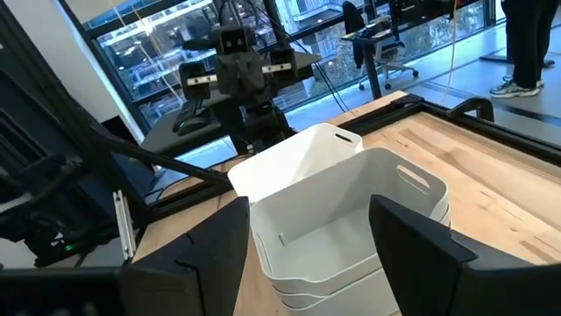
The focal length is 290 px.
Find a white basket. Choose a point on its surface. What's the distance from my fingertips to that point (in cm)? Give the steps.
Where the fingertips would meet: at (313, 206), depth ≈ 10.9 cm
White basket: at (324, 144), depth ≈ 49.8 cm
Forward = object depth - fingertip depth = 49.8 - 10.9 = 38.9 cm
Right of the fingertips ≈ 5.7 cm
Down from the fingertips ≈ -4.2 cm
Distance = √(forward² + right² + down²) = √(38.9² + 5.7² + (-4.2)²) = 39.5 cm
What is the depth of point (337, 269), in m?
0.343
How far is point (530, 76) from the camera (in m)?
2.166
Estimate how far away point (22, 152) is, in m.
2.150
